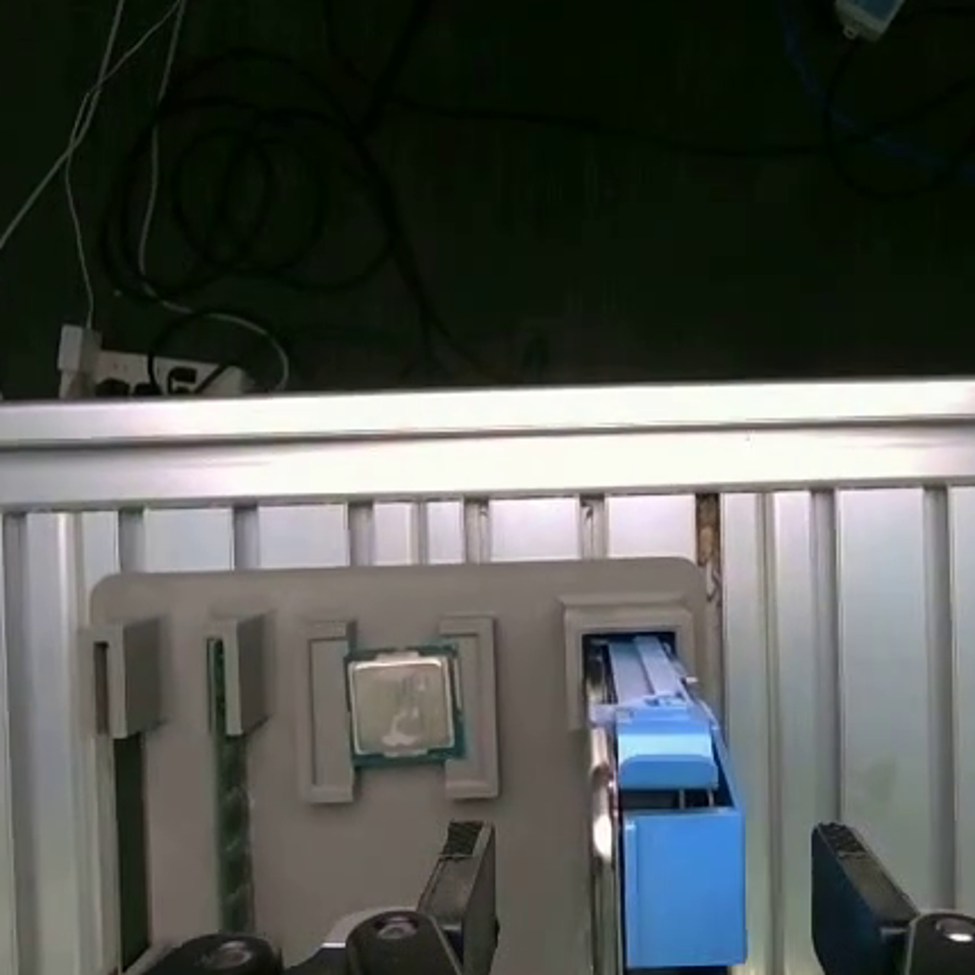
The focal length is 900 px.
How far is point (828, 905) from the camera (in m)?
0.13
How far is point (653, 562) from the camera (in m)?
0.30
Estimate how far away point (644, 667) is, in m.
0.22
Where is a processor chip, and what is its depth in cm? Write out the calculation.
Pixel: (405, 719)
Endpoints: (400, 651), (408, 759)
Size in pixels = √((408 − 400)² + (759 − 651)²) = 108 px
Real size ≈ 3.5 cm
Depth = focal length × real size / size in pixels = 900 × 3.5 / 108 = 29.2 cm
